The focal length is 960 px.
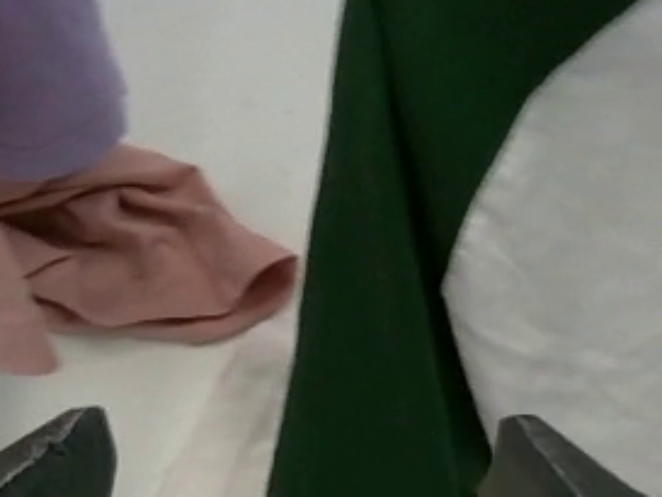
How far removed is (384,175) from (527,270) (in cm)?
6.7

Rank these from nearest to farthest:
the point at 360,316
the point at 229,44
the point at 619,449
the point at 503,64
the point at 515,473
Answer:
the point at 515,473 < the point at 503,64 < the point at 360,316 < the point at 619,449 < the point at 229,44

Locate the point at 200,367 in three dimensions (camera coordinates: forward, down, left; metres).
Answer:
(0.506, 0.064, 0.070)

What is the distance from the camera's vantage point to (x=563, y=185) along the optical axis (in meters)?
0.35

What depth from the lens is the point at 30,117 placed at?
16.09 inches

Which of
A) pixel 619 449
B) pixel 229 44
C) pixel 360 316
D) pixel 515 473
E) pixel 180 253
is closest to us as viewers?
pixel 515 473

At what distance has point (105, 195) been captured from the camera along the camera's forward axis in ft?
1.76

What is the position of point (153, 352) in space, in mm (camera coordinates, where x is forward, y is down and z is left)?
(508, 56, 95)

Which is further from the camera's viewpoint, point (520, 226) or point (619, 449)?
point (619, 449)

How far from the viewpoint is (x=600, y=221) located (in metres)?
0.36

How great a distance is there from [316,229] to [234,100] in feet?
0.87

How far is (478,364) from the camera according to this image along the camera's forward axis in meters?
0.37

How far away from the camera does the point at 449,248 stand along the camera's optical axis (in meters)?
0.36

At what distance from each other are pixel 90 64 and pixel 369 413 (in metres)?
0.19

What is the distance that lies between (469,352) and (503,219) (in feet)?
0.18

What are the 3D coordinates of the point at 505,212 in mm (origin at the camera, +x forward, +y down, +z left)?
(352, -13, -64)

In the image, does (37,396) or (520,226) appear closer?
(520,226)

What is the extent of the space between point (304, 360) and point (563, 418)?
0.357 feet

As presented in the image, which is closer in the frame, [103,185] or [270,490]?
[270,490]

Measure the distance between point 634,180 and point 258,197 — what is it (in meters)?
0.27

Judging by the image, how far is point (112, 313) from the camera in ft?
1.67

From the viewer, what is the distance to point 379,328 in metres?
0.36

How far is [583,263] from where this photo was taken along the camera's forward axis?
362 millimetres
